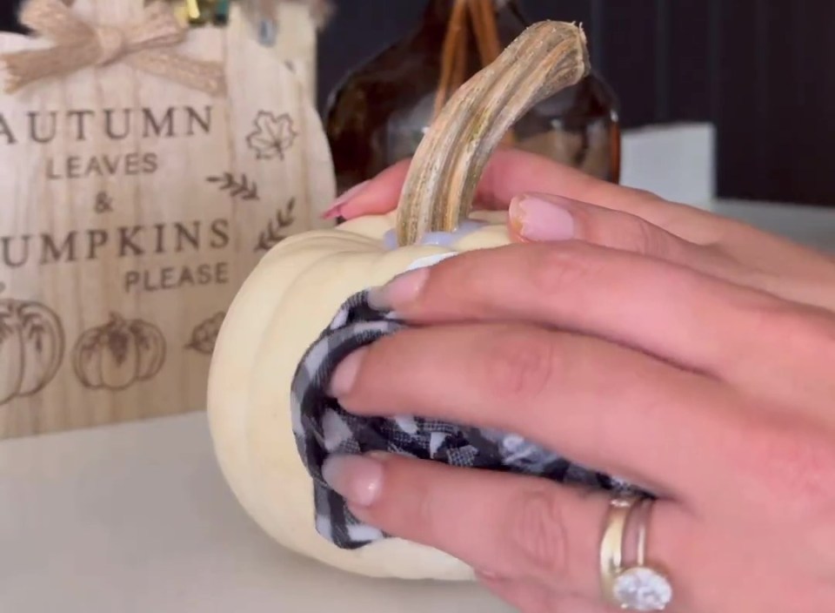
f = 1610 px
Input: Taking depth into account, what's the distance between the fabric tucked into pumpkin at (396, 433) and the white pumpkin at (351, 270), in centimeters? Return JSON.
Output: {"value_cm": 4.5}
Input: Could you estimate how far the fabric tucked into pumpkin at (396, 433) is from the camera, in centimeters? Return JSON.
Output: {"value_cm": 37.7}
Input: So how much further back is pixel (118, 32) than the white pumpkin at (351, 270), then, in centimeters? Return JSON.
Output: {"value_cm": 10.5}
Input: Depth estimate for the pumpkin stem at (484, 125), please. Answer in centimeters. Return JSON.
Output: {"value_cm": 42.4}
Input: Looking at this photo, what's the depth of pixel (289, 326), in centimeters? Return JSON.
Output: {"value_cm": 40.0}
